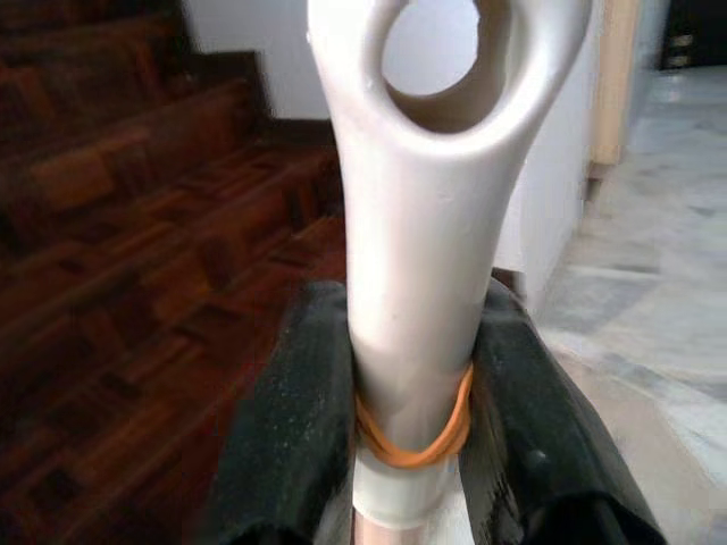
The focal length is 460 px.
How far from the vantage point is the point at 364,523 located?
97mm

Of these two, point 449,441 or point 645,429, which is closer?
point 449,441

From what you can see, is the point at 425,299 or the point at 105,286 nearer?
the point at 425,299

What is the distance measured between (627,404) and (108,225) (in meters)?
1.109

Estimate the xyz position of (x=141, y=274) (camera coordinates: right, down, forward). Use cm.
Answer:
(-40.0, 0.7, 81.4)

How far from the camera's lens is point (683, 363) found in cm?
102.8

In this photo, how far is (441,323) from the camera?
2.55 inches

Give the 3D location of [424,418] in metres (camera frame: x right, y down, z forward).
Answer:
(0.009, 0.023, 0.074)

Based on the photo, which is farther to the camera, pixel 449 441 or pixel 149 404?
pixel 149 404

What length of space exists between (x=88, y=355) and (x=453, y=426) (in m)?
0.880

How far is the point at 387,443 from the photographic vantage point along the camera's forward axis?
0.076m

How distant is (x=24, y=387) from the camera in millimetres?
762

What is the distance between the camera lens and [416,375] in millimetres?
69

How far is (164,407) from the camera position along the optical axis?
75.6 centimetres

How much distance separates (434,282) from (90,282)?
33.98 inches

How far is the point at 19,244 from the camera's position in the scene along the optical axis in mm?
830

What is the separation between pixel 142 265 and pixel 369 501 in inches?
32.54

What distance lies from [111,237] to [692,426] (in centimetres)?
116.5

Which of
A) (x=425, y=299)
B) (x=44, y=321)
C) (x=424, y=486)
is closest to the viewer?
(x=425, y=299)

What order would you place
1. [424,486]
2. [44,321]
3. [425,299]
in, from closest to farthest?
[425,299] → [424,486] → [44,321]

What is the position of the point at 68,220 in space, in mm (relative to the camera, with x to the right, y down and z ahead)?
(-572, -94, 881)

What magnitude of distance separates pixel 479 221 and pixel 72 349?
0.894 m

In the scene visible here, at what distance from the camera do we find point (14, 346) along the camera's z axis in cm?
74.3
